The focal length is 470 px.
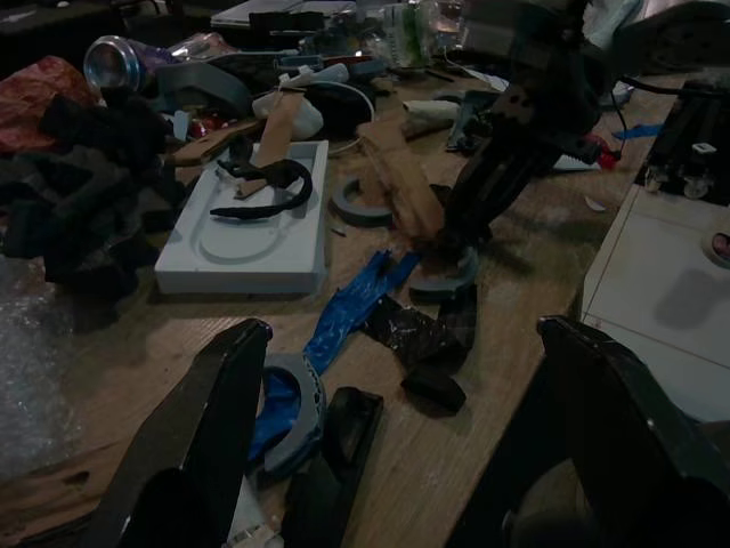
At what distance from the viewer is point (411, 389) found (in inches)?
9.91

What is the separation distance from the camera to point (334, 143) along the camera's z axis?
0.47 m

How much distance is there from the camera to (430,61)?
23.18 inches

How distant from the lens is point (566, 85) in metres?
0.28

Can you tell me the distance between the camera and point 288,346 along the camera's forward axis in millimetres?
277

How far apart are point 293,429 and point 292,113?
31.2 cm

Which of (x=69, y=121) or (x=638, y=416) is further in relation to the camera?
(x=69, y=121)

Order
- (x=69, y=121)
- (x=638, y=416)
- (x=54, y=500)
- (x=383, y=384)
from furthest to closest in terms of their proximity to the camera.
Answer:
(x=69, y=121)
(x=383, y=384)
(x=54, y=500)
(x=638, y=416)

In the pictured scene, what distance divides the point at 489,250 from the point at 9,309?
1.006ft

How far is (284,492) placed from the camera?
0.689 ft

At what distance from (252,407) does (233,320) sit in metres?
0.21

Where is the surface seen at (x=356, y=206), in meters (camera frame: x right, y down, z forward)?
(-0.009, -0.051, 0.372)

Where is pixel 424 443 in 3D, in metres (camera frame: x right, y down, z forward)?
(0.028, 0.086, 0.230)

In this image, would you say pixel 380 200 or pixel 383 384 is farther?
pixel 380 200

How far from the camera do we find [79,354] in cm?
26.7

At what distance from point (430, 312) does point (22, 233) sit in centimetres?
25.2

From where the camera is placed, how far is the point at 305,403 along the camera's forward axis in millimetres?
228

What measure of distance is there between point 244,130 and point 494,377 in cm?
33.6

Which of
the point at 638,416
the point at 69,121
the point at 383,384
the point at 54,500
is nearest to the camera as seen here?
the point at 638,416

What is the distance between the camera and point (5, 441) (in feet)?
0.69

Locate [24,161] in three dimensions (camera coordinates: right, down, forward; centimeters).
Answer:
(-23.8, -7.5, 31.9)

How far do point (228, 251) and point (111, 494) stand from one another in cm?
26.2

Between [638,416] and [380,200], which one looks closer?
[638,416]
